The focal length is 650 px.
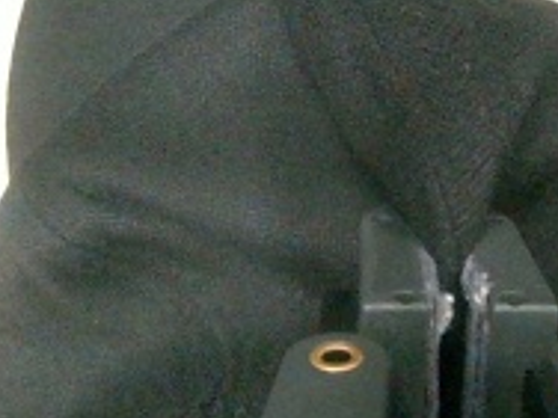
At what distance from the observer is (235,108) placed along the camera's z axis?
150 millimetres

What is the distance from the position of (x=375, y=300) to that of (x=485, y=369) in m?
0.017

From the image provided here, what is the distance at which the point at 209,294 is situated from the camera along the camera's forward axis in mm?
147

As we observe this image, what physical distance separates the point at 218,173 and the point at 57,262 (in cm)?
4.1

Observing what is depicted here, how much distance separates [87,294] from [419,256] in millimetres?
86

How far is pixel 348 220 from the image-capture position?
14.2cm

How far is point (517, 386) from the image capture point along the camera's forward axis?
0.079m

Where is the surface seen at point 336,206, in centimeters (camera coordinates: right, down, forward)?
(1.3, -0.1, 14.4)

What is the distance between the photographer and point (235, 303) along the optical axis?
14.6 cm

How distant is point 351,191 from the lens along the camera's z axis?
0.143 metres

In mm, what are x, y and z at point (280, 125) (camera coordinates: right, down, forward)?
(1, -19, 148)

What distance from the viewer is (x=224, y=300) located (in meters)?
0.146

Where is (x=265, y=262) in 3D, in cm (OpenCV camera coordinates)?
(-0.2, 1.2, 14.6)

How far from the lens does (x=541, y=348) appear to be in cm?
7.7

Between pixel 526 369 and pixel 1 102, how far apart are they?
460 millimetres

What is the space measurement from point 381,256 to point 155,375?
69 mm

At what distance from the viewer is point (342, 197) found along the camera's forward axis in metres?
0.144
